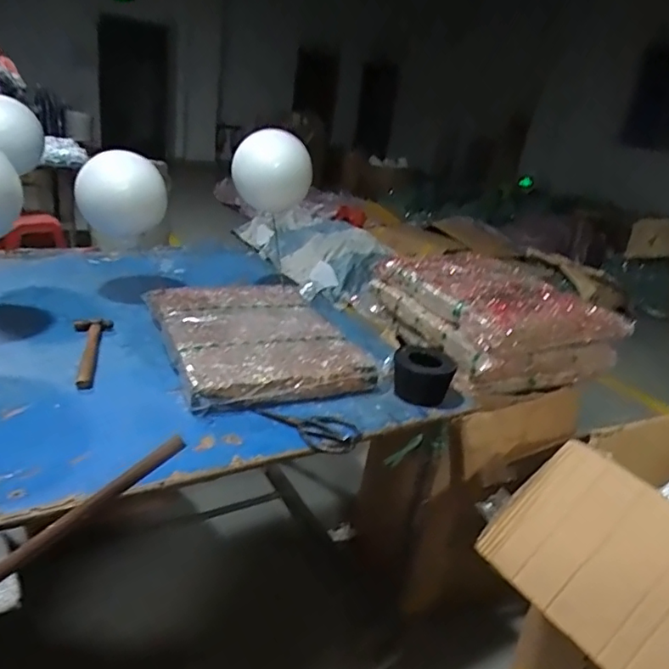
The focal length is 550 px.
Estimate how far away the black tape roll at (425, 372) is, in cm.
105.9
